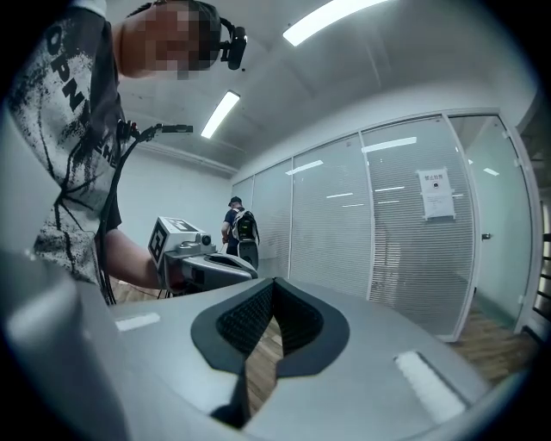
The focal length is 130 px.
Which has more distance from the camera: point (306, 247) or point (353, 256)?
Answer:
point (306, 247)
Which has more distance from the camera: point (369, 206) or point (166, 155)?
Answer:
point (166, 155)
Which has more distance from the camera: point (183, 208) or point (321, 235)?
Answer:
point (183, 208)
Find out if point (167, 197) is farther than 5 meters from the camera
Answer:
nope
